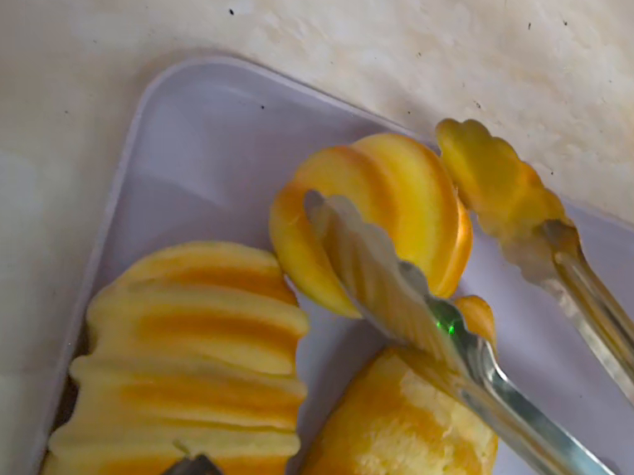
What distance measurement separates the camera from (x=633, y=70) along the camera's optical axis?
1.380ft

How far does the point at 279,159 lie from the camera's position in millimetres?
249

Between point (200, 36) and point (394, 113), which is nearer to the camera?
point (200, 36)

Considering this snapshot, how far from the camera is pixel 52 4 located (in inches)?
8.97

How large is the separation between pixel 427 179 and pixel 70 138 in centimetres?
12.3

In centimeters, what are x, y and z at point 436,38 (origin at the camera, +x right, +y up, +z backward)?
(6.9, 10.9, -31.5)

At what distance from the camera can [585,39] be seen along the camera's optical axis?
15.55 inches

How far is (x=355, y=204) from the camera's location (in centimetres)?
19.9

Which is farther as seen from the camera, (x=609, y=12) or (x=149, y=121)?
(x=609, y=12)

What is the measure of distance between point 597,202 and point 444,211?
0.672 ft

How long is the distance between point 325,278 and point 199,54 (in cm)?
10.8

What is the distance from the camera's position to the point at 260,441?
0.182 meters

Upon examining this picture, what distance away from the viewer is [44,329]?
8.08 inches

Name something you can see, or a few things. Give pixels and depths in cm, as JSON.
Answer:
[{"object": "loaves", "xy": [188, 370], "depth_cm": 17.6}]

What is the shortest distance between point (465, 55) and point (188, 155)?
0.179m

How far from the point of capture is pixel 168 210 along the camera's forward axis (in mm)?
226

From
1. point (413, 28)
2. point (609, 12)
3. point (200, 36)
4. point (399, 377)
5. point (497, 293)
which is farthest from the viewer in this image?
point (609, 12)

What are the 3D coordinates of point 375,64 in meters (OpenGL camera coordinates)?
(0.031, 0.085, -0.290)
